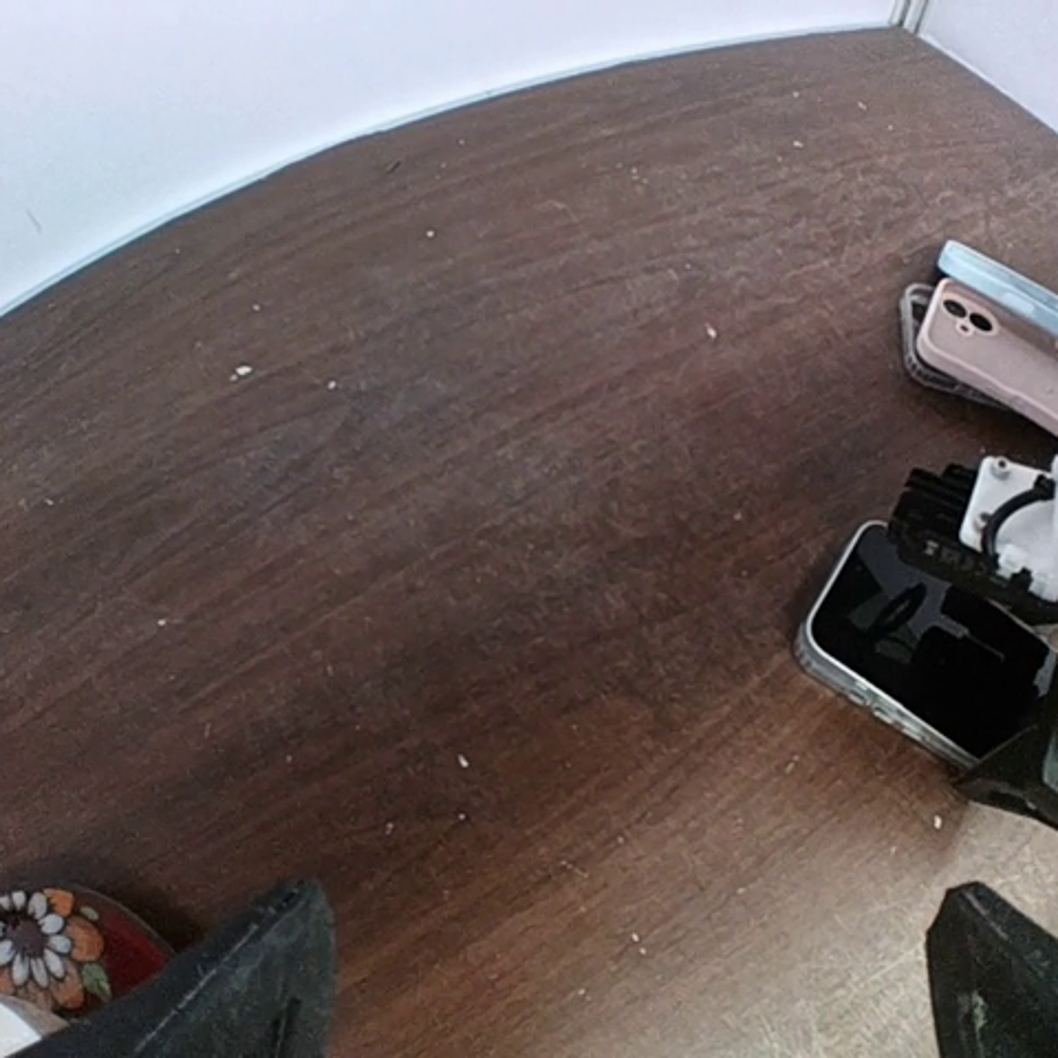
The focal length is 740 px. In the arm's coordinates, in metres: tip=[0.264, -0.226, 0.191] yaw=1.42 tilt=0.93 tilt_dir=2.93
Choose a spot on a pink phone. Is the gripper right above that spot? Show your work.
Pink phone: pixel (990, 351)
Going straight down, the gripper lands at: (588, 928)
Error right in the image ≈ 0.219 m
Error up in the image ≈ 0.288 m
Image right, in the arm's axes = (cos(yaw), sin(yaw)) = (cos(1.42), sin(1.42)) = (0.150, 0.989)
Image up, in the arm's axes = (-sin(yaw), cos(yaw)) = (-0.989, 0.150)
Move = error right × image right + error up × image up = 0.219 × (0.150, 0.989) + 0.288 × (-0.989, 0.150) = (-0.252, 0.260) m
Goal = tip + move = (0.264, -0.226) + (-0.252, 0.260) = (0.012, 0.034) m
Distance to move = √((-0.252)² + 0.260²) = 0.362 m
Lined up (within 0.02 m)? 0.362 ≥ 0.02, so no
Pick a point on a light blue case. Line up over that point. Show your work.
Light blue case: pixel (966, 265)
Going straight down, the gripper lands at: (588, 928)
Error right in the image ≈ 0.210 m
Error up in the image ≈ 0.338 m
Image right, in the arm's axes = (cos(yaw), sin(yaw)) = (cos(1.42), sin(1.42)) = (0.150, 0.989)
Image up, in the arm's axes = (-sin(yaw), cos(yaw)) = (-0.989, 0.150)
Move = error right × image right + error up × image up = 0.210 × (0.150, 0.989) + 0.338 × (-0.989, 0.150) = (-0.303, 0.258) m
Goal = tip + move = (0.264, -0.226) + (-0.303, 0.258) = (-0.039, 0.032) m
Distance to move = √((-0.303)² + 0.258²) = 0.398 m
Lined up to begin with (within 0.02 m)? 0.398 ≥ 0.02, so no
